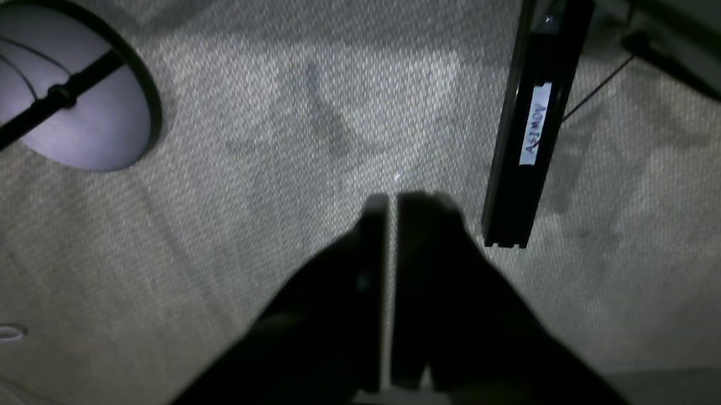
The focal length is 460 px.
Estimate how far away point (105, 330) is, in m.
0.836
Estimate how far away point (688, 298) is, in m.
0.725
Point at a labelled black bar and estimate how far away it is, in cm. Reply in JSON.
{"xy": [537, 121], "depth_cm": 51.9}
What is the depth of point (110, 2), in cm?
50.5
